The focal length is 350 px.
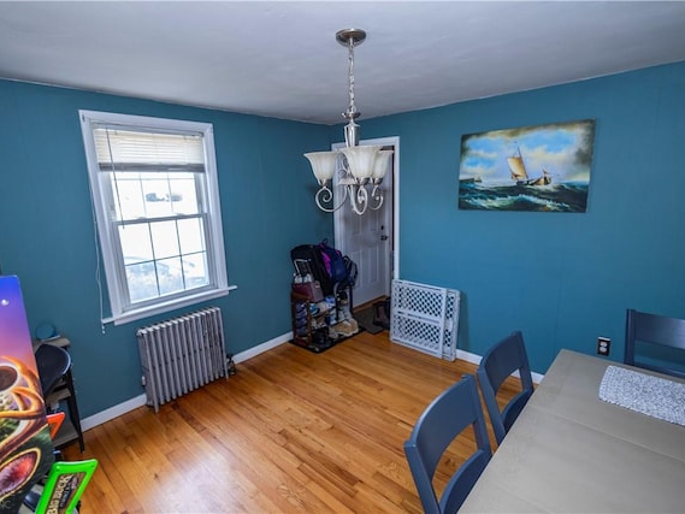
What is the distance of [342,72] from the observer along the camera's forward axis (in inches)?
80.1

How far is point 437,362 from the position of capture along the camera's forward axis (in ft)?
10.7

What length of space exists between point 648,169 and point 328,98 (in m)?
2.18

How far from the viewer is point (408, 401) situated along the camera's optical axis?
269 cm

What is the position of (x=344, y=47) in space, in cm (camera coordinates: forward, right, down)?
(167, 1, -100)

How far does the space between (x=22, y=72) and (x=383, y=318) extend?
12.0ft

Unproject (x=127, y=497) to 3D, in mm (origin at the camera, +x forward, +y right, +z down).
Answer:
(1903, -1167, 1305)

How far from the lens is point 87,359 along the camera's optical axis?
2.44 meters

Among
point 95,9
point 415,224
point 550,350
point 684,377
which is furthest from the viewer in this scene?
point 415,224

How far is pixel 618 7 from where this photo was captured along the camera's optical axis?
1.35 m

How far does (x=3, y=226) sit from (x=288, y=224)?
2.12 meters

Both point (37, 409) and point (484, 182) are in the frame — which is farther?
point (484, 182)

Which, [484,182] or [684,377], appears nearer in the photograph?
[684,377]

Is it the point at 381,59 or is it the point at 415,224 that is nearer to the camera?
the point at 381,59

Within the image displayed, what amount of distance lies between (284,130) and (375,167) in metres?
2.29

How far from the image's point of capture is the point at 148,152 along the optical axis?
2.60m

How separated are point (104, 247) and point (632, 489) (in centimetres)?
295

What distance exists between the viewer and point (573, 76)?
227 centimetres

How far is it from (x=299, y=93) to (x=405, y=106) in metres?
1.04

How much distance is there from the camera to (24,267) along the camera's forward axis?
7.01 feet

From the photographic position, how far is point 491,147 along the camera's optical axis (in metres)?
2.80

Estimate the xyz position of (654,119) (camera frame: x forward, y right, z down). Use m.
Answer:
(2.15, 1.92, -0.85)

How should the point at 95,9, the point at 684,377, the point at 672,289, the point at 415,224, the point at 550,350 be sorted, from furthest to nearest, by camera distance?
the point at 415,224
the point at 550,350
the point at 672,289
the point at 684,377
the point at 95,9
